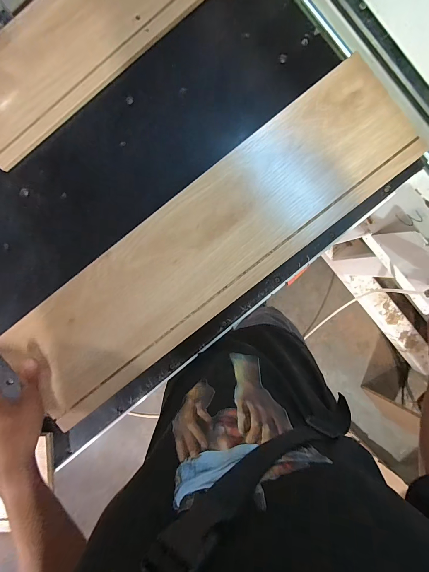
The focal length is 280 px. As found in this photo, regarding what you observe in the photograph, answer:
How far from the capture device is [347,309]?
1.305 meters

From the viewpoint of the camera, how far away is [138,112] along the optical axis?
502 mm

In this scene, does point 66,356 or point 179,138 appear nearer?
point 66,356

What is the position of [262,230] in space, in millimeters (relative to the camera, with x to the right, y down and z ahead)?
(73, -83, 412)

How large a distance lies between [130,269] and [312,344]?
121.1 centimetres

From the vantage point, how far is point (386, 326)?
1182mm

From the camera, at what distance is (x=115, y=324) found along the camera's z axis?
1.395 ft

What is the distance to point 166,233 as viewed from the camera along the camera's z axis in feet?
1.352

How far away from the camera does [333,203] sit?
1.323 ft

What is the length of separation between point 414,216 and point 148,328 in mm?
548

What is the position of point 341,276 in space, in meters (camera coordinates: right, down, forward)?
(0.569, -0.042, 1.212)

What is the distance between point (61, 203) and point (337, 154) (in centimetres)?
47.2

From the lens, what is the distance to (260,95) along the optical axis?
0.485m

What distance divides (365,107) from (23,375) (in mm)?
615

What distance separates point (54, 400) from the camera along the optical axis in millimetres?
437

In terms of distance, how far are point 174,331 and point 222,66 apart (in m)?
0.453

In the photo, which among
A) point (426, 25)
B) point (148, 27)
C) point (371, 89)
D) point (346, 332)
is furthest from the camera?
point (346, 332)

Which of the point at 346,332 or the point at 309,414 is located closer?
the point at 309,414

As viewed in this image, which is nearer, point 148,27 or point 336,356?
point 148,27

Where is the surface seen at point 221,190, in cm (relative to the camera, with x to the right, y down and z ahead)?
(1.2, -14.0, 40.8)

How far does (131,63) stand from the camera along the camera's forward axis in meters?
0.489

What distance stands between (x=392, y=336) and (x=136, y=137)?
1.251m

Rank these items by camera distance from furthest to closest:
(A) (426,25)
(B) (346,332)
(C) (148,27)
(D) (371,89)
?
(B) (346,332) > (C) (148,27) > (D) (371,89) > (A) (426,25)
